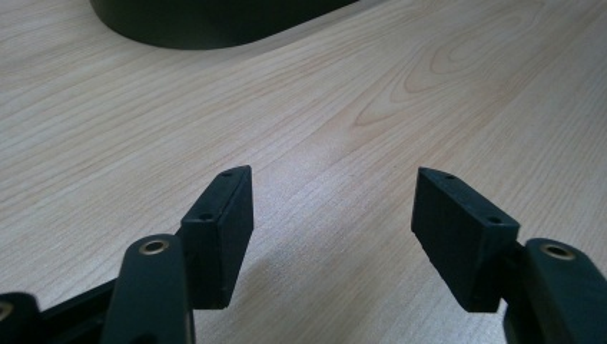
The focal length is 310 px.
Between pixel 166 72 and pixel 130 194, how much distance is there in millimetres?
82

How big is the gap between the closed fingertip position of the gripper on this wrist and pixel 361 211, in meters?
0.028

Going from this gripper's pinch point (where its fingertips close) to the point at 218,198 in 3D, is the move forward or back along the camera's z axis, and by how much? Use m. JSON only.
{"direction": "back", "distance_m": 0.036}

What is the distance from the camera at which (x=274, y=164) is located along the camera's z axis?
0.478ft

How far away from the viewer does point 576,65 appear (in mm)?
217

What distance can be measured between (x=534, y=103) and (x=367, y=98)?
0.342ft

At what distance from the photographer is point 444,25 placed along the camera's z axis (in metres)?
0.237

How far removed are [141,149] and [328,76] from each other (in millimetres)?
111

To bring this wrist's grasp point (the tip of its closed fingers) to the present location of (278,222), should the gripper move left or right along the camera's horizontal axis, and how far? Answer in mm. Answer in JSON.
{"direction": "left", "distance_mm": 20}

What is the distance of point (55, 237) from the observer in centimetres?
11.7

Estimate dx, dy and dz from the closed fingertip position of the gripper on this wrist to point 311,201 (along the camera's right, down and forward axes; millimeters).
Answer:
(-6, 5, 22)

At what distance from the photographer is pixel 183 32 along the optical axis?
183mm

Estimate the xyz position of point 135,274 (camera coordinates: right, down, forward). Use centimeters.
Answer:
(-3.1, 1.9, 5.6)

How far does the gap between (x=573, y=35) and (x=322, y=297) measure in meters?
0.286

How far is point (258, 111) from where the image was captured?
166mm

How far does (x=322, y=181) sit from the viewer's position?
142mm

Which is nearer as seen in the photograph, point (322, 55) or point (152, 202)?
point (152, 202)

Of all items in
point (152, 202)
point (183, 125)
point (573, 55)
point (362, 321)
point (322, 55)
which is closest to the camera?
point (362, 321)

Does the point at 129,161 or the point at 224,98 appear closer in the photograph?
the point at 129,161

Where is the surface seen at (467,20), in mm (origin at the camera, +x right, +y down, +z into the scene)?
(129, -120, 243)

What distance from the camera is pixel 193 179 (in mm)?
138

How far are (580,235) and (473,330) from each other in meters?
0.072

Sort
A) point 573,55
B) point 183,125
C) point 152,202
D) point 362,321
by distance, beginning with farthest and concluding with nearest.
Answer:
point 573,55
point 183,125
point 152,202
point 362,321

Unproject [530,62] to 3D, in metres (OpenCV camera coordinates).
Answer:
(0.158, -0.076, 0.214)

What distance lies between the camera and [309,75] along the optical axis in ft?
0.614

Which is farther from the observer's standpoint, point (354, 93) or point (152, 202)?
point (354, 93)

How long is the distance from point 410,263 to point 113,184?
12.8cm
